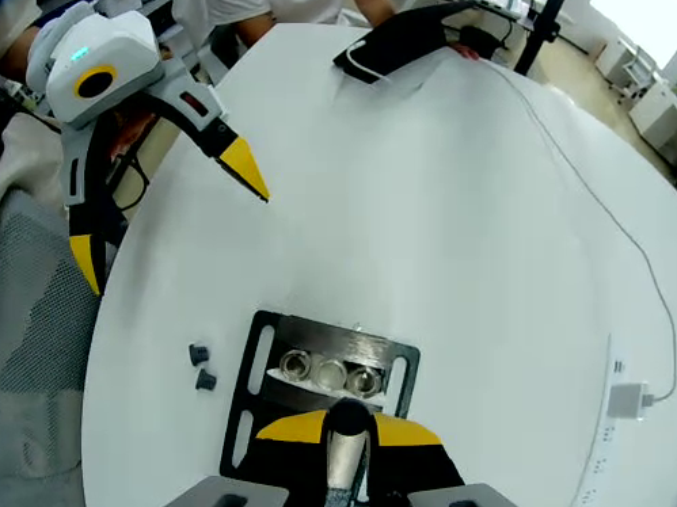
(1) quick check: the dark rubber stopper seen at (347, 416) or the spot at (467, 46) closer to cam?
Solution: The dark rubber stopper seen at (347, 416).
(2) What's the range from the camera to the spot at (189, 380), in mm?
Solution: 205 millimeters.
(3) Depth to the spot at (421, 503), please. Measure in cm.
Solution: 4.3 centimeters.
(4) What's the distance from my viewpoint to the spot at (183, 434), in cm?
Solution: 18.7 centimeters.
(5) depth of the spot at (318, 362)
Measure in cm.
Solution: 17.2 centimeters.
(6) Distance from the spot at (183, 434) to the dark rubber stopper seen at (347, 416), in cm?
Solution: 18.0 centimeters.
